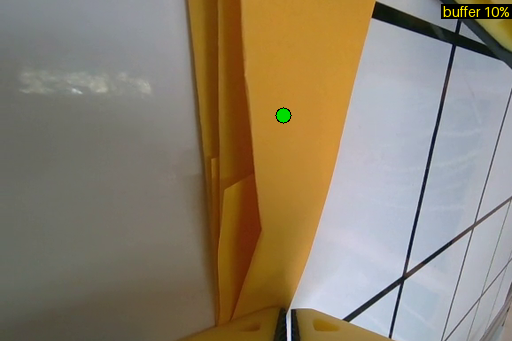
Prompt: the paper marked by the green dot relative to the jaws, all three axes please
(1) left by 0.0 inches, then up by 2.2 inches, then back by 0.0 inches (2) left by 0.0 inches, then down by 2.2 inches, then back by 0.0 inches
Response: (1) left by 0.0 inches, then up by 2.2 inches, then back by 0.0 inches

